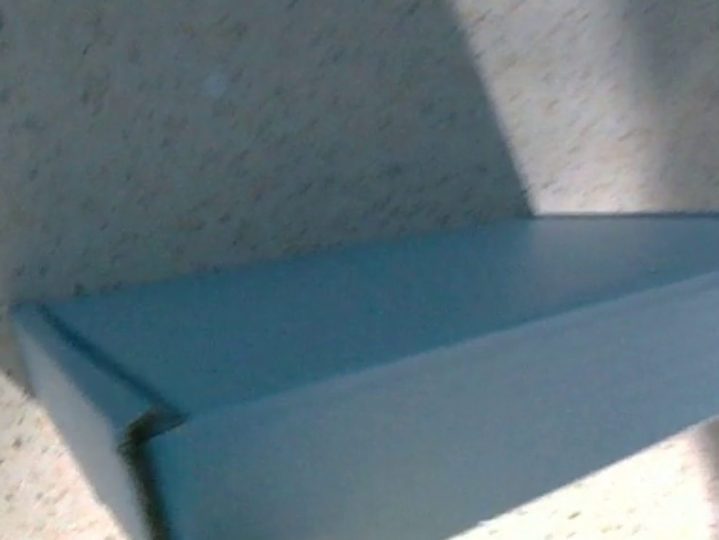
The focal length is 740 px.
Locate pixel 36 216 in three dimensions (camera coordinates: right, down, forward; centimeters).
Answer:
(-9.2, -1.5, 20.7)

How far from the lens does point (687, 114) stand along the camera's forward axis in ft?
1.160

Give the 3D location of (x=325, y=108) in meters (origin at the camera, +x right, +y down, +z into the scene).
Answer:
(-0.012, -0.054, 0.254)

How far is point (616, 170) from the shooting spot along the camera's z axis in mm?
332

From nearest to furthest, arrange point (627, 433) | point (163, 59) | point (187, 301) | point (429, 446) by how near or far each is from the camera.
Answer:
point (429, 446) → point (627, 433) → point (187, 301) → point (163, 59)

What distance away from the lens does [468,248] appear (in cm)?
22.8

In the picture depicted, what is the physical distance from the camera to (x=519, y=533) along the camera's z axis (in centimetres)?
31.9

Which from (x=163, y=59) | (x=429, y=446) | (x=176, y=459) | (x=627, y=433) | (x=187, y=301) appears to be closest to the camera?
(x=176, y=459)

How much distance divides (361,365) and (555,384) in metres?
0.040

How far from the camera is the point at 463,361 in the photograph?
12.3 centimetres

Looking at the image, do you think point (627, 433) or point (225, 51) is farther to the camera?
point (225, 51)

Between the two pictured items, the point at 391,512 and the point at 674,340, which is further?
the point at 674,340

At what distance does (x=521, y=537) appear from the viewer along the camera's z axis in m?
0.320

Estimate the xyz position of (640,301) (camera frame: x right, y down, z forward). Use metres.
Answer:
(0.055, 0.006, 0.145)

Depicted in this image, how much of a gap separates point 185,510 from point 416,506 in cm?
3.9

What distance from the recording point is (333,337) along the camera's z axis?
0.136 metres

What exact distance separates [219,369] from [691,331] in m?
0.097

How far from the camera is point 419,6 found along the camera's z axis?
0.270 metres

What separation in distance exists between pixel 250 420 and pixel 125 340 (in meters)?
0.056

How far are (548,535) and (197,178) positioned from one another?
0.737 feet

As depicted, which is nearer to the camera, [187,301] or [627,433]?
[627,433]

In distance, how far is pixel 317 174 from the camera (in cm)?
25.4

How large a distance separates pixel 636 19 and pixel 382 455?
281 mm
